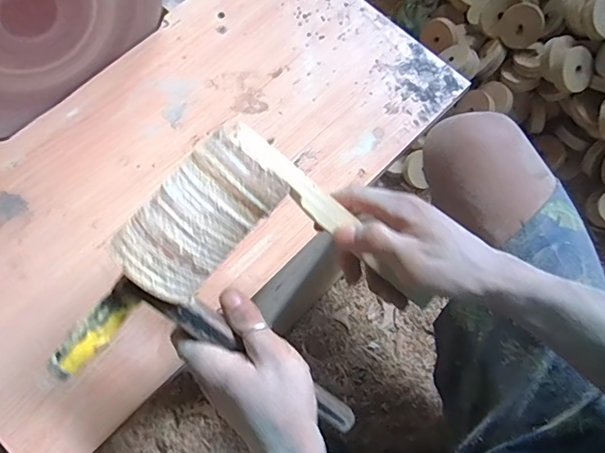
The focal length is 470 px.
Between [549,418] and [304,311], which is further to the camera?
[304,311]

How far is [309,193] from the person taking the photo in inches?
12.58

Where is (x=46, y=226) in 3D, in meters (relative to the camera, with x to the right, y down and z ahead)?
(-0.241, 0.000, 0.471)

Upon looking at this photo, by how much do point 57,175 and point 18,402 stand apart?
213 mm

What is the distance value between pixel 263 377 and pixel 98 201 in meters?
0.274

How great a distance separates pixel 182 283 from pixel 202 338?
46 mm

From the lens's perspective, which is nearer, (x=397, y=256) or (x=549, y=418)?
(x=397, y=256)

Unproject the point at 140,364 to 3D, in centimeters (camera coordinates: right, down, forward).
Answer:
(-14.1, 12.2, 42.3)

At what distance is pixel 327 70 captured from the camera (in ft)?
1.660

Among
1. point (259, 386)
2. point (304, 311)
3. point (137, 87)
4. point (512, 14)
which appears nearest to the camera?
point (259, 386)

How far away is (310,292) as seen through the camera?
23.18 inches

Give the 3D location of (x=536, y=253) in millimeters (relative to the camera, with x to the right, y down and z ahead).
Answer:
(207, 23, 391)

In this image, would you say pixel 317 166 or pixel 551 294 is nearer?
pixel 551 294

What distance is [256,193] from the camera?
0.297 meters

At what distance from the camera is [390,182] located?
0.782 metres

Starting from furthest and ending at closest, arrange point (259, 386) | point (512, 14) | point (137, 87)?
point (512, 14)
point (137, 87)
point (259, 386)

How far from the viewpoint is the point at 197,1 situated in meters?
0.555

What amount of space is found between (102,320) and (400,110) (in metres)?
0.340

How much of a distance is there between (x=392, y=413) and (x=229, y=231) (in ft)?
1.678

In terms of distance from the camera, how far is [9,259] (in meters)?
0.462

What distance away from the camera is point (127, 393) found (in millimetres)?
415

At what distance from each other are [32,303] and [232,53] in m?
0.315

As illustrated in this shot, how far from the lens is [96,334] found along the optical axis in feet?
1.032
